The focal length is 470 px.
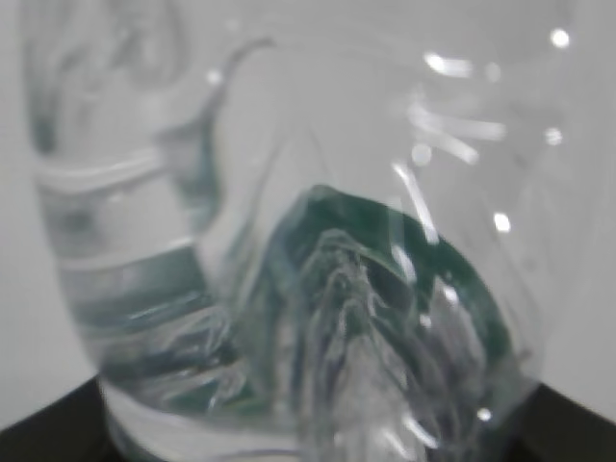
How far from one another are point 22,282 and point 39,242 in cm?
2.6

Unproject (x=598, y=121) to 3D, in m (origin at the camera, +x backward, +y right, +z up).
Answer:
(-0.274, 0.165, 0.053)

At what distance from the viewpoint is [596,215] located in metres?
0.260

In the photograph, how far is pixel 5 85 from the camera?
253mm

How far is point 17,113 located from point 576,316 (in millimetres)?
318

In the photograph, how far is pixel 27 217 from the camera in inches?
9.64

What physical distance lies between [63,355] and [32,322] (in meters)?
0.026

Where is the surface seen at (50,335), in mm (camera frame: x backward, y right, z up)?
(-239, -131, -61)

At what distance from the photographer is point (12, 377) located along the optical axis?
0.209 meters

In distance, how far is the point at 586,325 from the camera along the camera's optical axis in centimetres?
25.2

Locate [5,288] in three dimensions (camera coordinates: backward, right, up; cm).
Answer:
(-21.9, -14.0, -3.4)

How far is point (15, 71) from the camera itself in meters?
0.263

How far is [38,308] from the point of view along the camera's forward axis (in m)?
0.236

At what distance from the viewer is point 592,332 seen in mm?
249

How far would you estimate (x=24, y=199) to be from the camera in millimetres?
246
